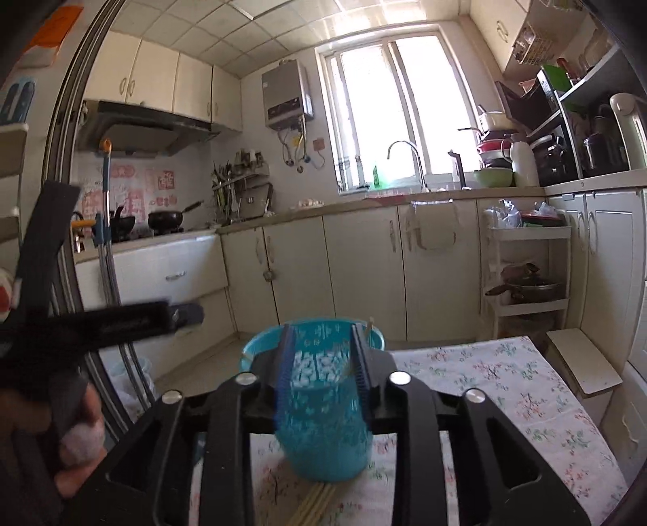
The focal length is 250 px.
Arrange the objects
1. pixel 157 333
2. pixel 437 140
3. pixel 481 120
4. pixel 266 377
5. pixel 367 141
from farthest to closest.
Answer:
1. pixel 367 141
2. pixel 437 140
3. pixel 481 120
4. pixel 157 333
5. pixel 266 377

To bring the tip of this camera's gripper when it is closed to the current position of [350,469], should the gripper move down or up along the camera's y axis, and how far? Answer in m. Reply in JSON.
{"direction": "down", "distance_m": 0.166}

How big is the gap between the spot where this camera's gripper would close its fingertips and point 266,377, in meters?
0.054

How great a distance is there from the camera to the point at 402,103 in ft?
4.666

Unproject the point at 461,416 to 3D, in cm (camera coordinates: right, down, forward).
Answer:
(4.4, 4.6, 6.1)

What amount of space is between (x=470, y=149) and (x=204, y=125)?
1.841 metres

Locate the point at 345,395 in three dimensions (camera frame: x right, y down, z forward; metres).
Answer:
(0.015, 0.090, 0.164)

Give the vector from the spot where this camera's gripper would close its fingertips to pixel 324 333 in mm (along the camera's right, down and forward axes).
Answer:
(0, 34, 150)

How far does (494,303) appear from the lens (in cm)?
77.7

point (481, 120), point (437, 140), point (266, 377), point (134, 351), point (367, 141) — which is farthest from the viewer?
point (367, 141)

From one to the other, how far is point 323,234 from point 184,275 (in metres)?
0.777

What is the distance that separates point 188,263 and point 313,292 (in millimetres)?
711

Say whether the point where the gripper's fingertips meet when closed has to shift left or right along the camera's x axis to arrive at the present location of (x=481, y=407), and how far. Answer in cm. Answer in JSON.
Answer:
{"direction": "right", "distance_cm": 4.9}

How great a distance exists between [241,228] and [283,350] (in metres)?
1.403

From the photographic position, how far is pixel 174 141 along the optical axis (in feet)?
4.557

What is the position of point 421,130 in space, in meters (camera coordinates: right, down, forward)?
(0.678, -0.973, 1.431)

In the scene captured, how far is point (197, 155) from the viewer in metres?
1.835

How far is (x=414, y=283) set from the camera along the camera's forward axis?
1084mm

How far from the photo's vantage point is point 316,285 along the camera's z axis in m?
1.287

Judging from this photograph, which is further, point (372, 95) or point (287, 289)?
point (372, 95)

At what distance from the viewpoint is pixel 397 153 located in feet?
5.002

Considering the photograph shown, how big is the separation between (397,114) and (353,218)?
3.306 feet

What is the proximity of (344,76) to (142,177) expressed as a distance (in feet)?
5.657

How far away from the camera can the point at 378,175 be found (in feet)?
5.240

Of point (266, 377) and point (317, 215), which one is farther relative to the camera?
point (317, 215)

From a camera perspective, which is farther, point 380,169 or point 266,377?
point 380,169

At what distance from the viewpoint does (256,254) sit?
138.4 centimetres
